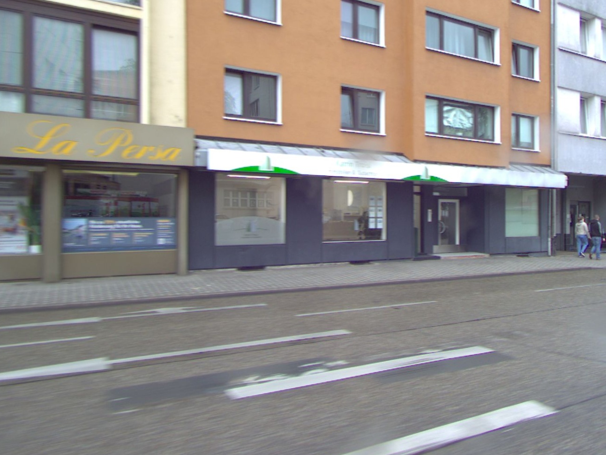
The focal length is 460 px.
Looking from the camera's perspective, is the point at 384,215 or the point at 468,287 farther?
the point at 384,215

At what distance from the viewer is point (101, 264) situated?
11533mm

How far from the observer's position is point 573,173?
22.2 meters

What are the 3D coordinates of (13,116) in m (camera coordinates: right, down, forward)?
(-5.97, -2.21, 9.92)

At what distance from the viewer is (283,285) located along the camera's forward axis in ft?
35.5

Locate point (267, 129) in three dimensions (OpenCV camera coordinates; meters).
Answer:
(-0.98, -2.67, 13.10)

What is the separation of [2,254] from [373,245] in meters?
9.89

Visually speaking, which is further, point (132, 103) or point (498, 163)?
point (498, 163)

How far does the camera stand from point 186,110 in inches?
477

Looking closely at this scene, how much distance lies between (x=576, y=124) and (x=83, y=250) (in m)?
19.3

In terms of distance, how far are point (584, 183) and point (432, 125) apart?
40.6 feet

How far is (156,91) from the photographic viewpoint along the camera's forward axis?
1200 centimetres

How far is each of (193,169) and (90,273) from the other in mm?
3450

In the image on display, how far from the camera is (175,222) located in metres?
12.1

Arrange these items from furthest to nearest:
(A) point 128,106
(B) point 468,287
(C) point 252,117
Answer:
1. (C) point 252,117
2. (A) point 128,106
3. (B) point 468,287

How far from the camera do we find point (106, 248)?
38.0ft

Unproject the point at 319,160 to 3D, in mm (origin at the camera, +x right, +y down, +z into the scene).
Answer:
(484, -1797, 12852)

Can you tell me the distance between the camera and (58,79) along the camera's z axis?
11.3 m

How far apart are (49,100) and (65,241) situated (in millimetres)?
3200

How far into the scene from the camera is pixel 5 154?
10.5 meters

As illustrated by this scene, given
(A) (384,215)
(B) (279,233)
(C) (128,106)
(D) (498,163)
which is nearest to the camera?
(C) (128,106)

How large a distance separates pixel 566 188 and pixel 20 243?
22.2 m

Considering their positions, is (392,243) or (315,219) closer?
(315,219)
